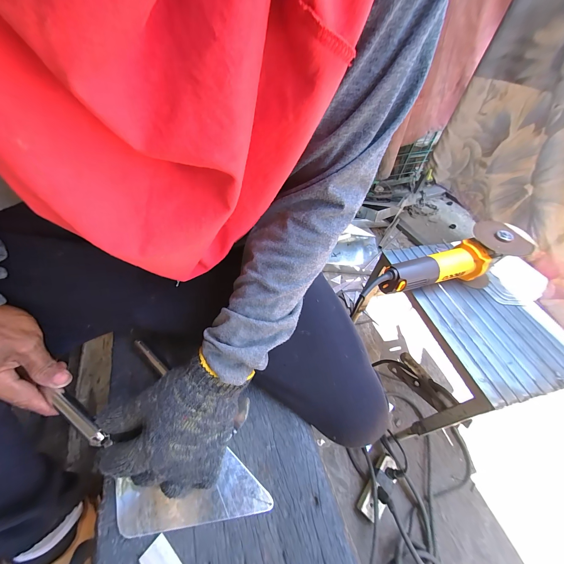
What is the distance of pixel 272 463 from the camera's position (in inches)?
11.84

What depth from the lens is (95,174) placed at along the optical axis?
16.0cm

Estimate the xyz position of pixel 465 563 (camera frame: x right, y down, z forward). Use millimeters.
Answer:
(401, 616, 539)

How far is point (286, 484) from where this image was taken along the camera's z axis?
0.29 metres

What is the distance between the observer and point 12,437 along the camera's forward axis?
0.35 m

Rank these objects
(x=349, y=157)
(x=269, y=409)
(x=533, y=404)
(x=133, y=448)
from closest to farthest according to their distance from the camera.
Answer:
(x=349, y=157)
(x=133, y=448)
(x=269, y=409)
(x=533, y=404)

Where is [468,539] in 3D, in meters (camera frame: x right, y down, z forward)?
(0.425, 0.586, 0.560)

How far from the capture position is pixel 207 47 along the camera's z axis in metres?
0.12

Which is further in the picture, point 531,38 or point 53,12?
point 531,38

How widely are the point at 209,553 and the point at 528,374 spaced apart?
0.52m

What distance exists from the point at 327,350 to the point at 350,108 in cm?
26.0

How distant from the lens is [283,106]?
157mm

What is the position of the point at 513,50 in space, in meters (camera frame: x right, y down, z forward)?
(0.834, -0.834, 0.888)

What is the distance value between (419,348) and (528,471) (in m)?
0.81

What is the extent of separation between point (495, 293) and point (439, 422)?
0.28 m

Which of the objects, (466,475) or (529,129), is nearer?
(466,475)

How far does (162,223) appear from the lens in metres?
0.19

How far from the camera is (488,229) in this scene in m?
0.50

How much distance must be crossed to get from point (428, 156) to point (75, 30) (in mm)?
1580

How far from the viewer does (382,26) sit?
0.15 meters

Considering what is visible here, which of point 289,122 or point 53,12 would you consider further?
point 289,122

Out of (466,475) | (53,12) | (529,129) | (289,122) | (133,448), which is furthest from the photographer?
(529,129)

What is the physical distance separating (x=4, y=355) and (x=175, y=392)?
0.19m
